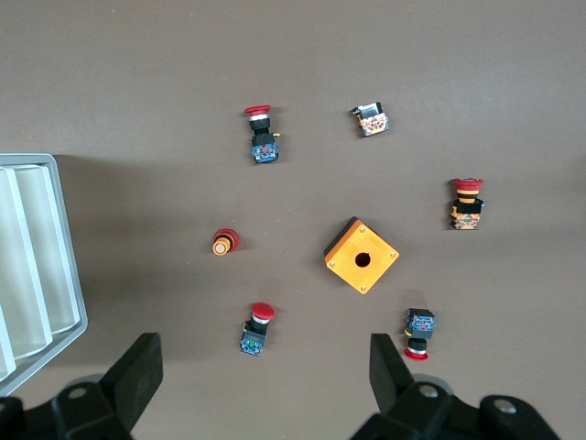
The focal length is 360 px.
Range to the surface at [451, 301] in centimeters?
57.5
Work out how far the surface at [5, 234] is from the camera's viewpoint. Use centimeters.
43.8
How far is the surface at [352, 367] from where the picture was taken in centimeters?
59.9
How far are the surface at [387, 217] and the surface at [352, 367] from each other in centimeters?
26.1
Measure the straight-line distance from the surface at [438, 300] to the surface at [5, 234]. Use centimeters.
61.9
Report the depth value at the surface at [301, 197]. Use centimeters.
54.1
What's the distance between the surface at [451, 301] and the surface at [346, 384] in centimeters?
22.6
